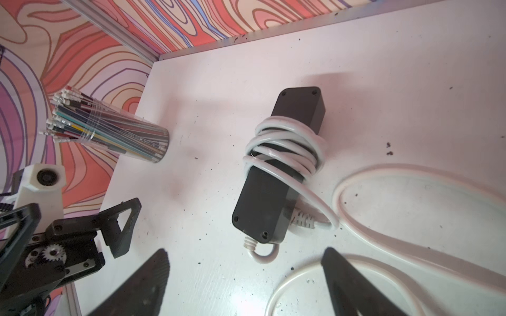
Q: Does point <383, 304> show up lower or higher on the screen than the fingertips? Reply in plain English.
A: Point <383, 304> is lower in the photo.
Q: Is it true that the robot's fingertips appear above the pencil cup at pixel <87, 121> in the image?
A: No.
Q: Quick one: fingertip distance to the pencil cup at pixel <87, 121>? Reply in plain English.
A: The distance separating the pencil cup at pixel <87, 121> from the fingertips is 35.5 centimetres.
